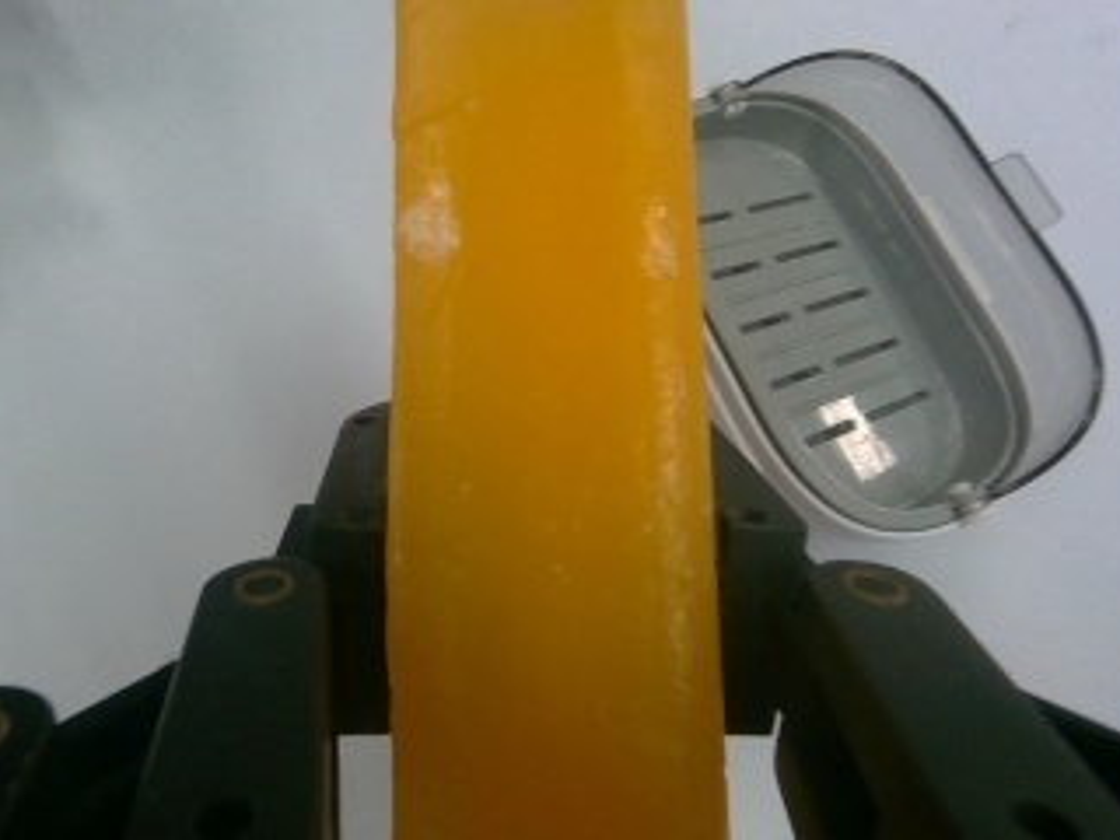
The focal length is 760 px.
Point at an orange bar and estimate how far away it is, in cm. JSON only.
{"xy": [551, 435], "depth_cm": 7.0}
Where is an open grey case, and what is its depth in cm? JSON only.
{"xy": [880, 299], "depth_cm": 21.6}
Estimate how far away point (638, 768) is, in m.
0.067
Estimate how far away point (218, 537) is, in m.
0.224
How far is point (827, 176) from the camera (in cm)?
22.2
